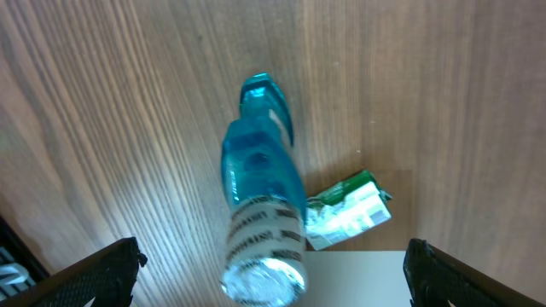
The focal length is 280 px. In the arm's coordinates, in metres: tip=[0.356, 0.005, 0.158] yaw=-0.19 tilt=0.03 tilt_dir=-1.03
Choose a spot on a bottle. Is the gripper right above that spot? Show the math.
Bottle: pixel (264, 277)
Where the gripper would land: (270, 250)
Error right in the picture ≈ -0.001 m
Error up in the picture ≈ -0.008 m
Picture right, in the arm's axes = (cos(yaw), sin(yaw)) = (cos(-0.19), sin(-0.19)) = (0.982, -0.189)
Picture up, in the arm's axes = (-sin(yaw), cos(yaw)) = (0.189, 0.982)
Move = error right × picture right + error up × picture up = -0.001 × (0.982, -0.189) + (-0.008) × (0.189, 0.982) = (-0.002, -0.008) m
New position = tip + move = (0.356, 0.005) + (-0.002, -0.008) = (0.354, -0.003) m
Distance to move = √((-0.002)² + (-0.008)²) = 0.008 m
Lined up (within 0.02 m)? 0.008 < 0.02, so yes
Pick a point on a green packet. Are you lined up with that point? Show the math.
Green packet: pixel (347, 209)
Where the gripper would land: (270, 250)
Error right in the picture ≈ 0.075 m
Error up in the picture ≈ -0.093 m (measured in the arm's xy plane; from this camera angle, the point appears above the landing spot)
Picture right, in the arm's axes = (cos(yaw), sin(yaw)) = (cos(-0.19), sin(-0.19)) = (0.982, -0.189)
Picture up, in the arm's axes = (-sin(yaw), cos(yaw)) = (0.189, 0.982)
Move = error right × picture right + error up × picture up = 0.075 × (0.982, -0.189) + (-0.093) × (0.189, 0.982) = (0.056, -0.106) m
New position = tip + move = (0.356, 0.005) + (0.056, -0.106) = (0.412, -0.101) m
Distance to move = √(0.056² + (-0.106)²) = 0.120 m
Lined up (within 0.02 m)? 0.120 ≥ 0.02, so no
